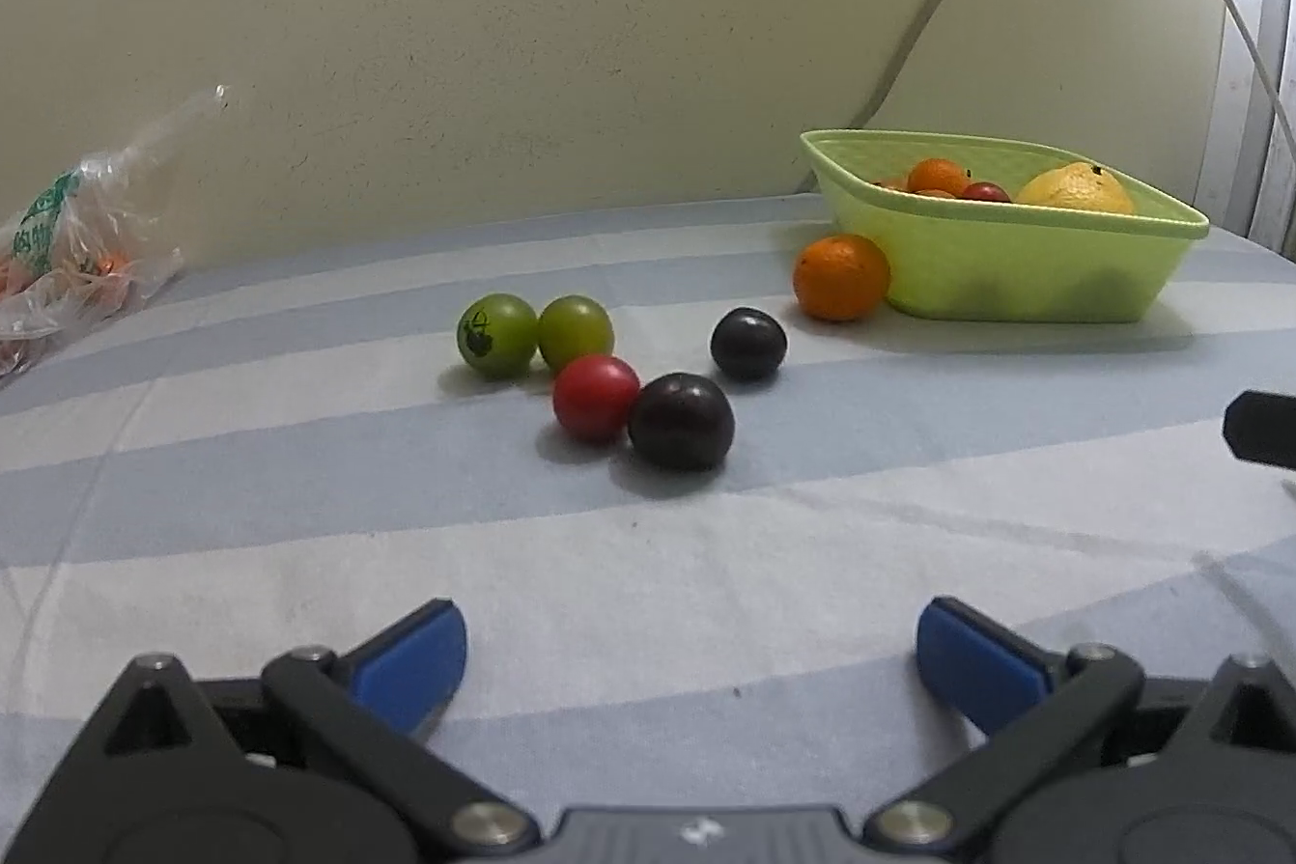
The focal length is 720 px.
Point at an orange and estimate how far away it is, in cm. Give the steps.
Pixel: (841, 276)
Endpoints: (828, 238), (855, 318)
Apparent size = √((855 − 828)² + (318 − 238)²) = 84 px
True size ≈ 3.3 cm
Distance from the camera = focal length × true size / apparent size = 720 × 3.3 / 84 = 28.3 cm
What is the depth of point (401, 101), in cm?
37.9
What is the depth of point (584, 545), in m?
0.18
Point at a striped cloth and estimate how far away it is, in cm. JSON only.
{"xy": [273, 459], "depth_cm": 20.8}
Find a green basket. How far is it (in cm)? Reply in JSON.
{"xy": [965, 259], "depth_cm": 25.7}
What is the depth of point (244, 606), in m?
0.16
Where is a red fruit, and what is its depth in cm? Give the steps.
Pixel: (595, 390)
Endpoints: (574, 438), (610, 355)
Apparent size = √((610 − 574)² + (438 − 355)²) = 90 px
True size ≈ 2.6 cm
Distance from the camera = focal length × true size / apparent size = 720 × 2.6 / 90 = 20.8 cm
